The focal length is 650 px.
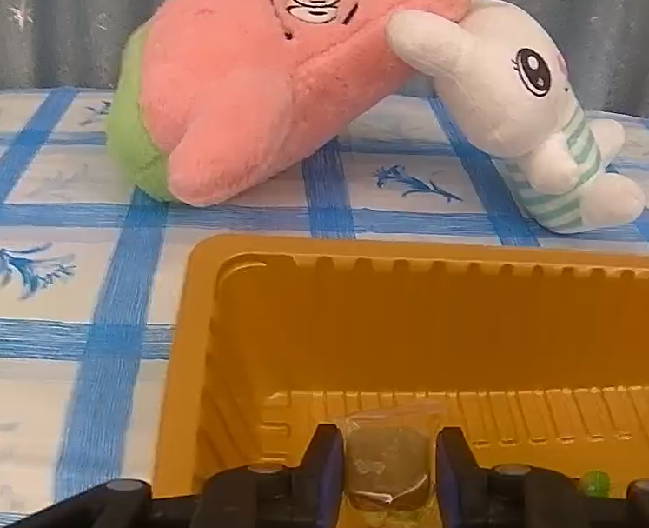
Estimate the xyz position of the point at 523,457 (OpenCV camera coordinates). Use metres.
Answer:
(0.085, 0.084, 0.262)

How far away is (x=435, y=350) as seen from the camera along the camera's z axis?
27.8cm

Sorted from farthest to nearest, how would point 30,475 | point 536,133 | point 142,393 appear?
point 536,133 → point 142,393 → point 30,475

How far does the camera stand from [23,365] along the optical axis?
0.28 m

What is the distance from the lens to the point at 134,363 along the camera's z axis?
29.5 centimetres

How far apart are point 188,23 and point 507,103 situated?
7.39 inches

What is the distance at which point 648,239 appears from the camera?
1.376 ft

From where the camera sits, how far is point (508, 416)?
28.0cm

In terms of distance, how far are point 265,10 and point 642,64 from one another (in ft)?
1.61

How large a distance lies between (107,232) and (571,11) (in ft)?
1.54

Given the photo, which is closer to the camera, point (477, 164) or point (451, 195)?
point (451, 195)

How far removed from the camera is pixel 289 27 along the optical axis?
14.30 inches

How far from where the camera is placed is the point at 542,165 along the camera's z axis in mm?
364

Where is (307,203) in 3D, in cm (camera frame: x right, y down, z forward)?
(-1.1, -3.9, 41.7)

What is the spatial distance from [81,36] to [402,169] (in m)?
0.34

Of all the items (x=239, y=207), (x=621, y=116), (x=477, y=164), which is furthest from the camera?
(x=621, y=116)

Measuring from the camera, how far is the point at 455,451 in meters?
0.12

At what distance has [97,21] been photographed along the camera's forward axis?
559 millimetres

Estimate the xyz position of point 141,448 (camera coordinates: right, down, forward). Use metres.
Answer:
(-0.078, 0.076, 0.257)

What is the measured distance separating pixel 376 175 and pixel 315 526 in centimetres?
37.9

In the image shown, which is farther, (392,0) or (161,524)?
(392,0)

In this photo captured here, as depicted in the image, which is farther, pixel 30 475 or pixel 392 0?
pixel 392 0

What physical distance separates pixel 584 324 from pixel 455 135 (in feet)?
0.92
